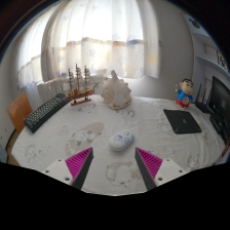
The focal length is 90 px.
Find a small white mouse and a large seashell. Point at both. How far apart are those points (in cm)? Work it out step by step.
Small white mouse: at (122, 140), depth ≈ 28.4 cm
Large seashell: at (116, 94), depth ≈ 45.7 cm
Difference across the image ≈ 18.5 cm
Depth difference = 45.7 − 28.4 = 17.3 cm
Distance = √(difference across the image² + depth difference²) = √(18.5² + 17.3²) = 25.3 cm
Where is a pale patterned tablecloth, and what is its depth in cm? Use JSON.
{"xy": [103, 128], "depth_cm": 35.9}
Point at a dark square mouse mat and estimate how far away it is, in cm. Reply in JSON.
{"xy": [184, 123], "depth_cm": 38.7}
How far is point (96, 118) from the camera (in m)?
0.410
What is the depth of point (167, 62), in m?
0.621
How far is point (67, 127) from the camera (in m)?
0.346
